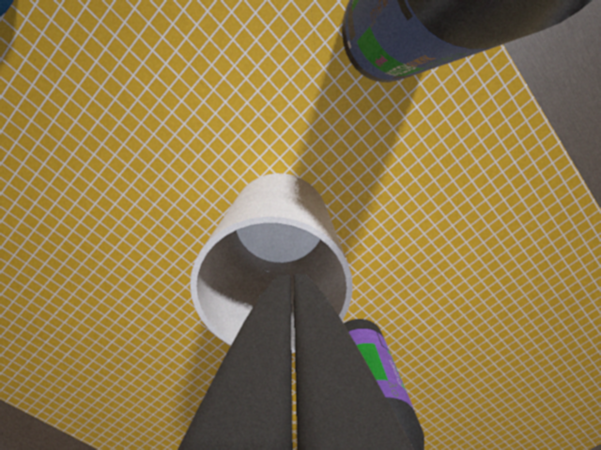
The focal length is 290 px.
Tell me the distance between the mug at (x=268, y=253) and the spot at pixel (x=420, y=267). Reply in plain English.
Approximately 14 cm.

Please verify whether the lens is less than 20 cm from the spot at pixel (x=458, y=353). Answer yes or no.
No

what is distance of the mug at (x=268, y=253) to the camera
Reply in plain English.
Depth: 25 cm.

